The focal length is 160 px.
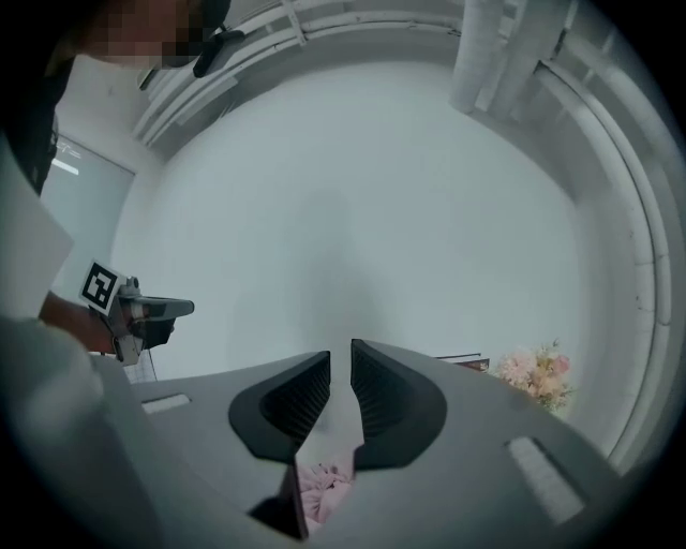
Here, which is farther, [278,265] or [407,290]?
[278,265]

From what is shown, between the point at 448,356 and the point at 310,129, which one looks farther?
the point at 310,129

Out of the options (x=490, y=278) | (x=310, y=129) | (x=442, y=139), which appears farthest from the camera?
(x=310, y=129)

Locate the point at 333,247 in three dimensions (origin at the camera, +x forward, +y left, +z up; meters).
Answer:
(0.480, 0.029, 0.081)

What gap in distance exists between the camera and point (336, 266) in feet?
1.549

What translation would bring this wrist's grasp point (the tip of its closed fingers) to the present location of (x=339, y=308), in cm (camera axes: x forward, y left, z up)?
(35.0, 0.6, -4.4)

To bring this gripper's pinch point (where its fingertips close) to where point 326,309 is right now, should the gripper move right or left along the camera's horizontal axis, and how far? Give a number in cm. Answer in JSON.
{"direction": "left", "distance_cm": 4.3}

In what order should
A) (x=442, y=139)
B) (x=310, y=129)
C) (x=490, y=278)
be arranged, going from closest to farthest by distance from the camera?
(x=490, y=278) < (x=442, y=139) < (x=310, y=129)

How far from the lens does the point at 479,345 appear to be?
0.360 m

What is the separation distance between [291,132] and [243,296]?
0.753m

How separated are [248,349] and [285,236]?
423mm

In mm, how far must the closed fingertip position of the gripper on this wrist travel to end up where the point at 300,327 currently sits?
402

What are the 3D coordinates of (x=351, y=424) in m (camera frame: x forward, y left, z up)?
(0.402, -0.023, -0.472)

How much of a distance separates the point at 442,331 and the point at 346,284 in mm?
299

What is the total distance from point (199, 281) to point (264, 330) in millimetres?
432

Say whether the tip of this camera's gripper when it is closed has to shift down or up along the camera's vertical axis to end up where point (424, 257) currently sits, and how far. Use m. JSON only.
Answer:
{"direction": "up", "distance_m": 0.099}

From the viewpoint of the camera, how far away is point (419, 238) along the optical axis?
43.2 cm

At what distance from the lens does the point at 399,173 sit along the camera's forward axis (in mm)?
465

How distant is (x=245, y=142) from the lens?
66.3cm

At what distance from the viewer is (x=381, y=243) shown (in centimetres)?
45.3

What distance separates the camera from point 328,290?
46.9 centimetres

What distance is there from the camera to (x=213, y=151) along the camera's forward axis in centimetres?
74.0

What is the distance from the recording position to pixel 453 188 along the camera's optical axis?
0.422 metres

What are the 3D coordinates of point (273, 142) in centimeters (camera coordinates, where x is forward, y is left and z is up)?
(60.7, 33.1, 62.7)

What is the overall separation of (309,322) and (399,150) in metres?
0.652

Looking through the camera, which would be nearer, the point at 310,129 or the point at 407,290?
the point at 407,290

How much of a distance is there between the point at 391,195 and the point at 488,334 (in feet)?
1.653
